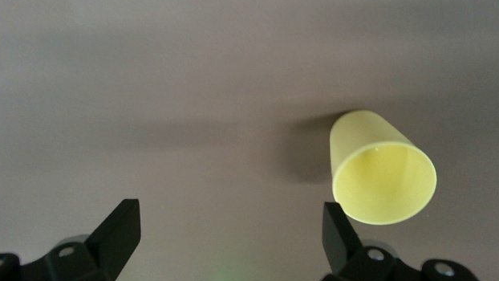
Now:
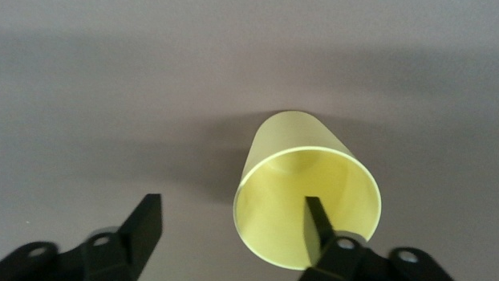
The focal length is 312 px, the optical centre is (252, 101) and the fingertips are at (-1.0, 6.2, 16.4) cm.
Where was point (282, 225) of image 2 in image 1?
[372, 204]
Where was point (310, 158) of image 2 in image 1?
[377, 152]
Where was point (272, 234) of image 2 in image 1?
[367, 211]
